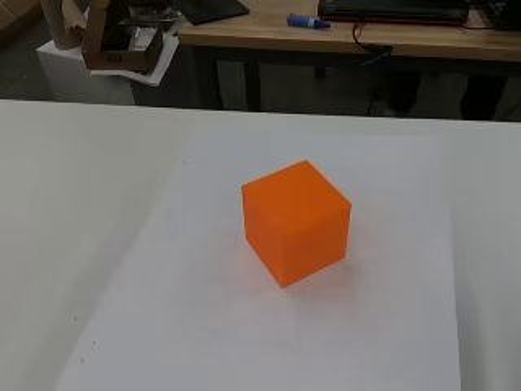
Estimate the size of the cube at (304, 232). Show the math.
True size ≈ 6.8 cm
Edge pixels: (274, 172), (322, 267)
Apparent size = √((322 - 274)² + (267 - 172)²) = 106 px
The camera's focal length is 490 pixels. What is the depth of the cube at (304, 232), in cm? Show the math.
Depth = focal length · true size / apparent size = 490 · 6.8 / 106 = 31.4 cm
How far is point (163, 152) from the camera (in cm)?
70.3
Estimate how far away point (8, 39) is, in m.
3.12
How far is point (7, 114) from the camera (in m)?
0.80
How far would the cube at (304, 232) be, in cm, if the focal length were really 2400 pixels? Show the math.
Depth = focal length · true size / apparent size = 2400 · 6.8 / 106 = 154.0 cm
